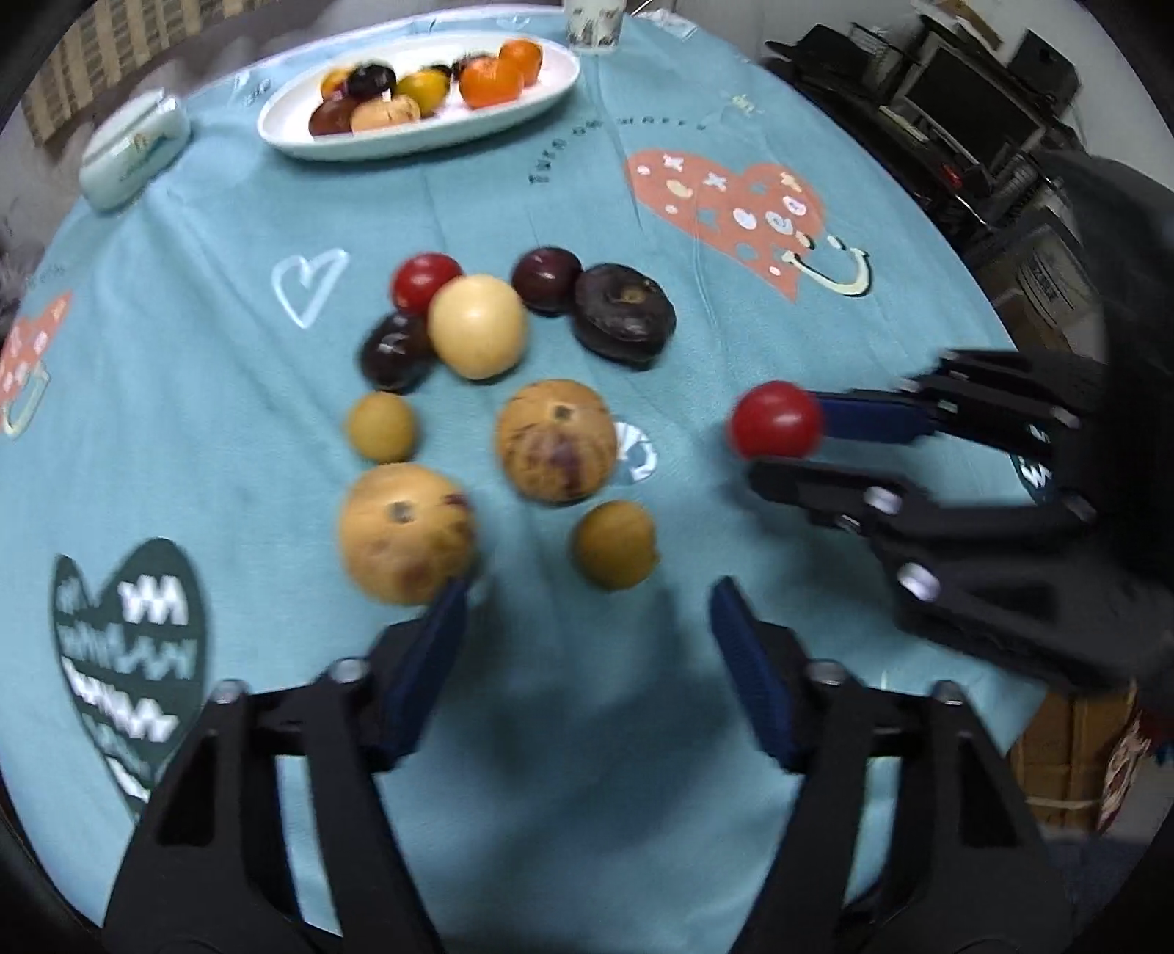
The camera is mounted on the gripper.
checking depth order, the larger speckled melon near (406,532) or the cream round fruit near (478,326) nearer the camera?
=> larger speckled melon
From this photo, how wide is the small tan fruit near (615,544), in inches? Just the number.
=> 1.1
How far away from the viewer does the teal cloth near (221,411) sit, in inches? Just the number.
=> 5.9
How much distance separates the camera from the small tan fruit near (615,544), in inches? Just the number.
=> 5.5
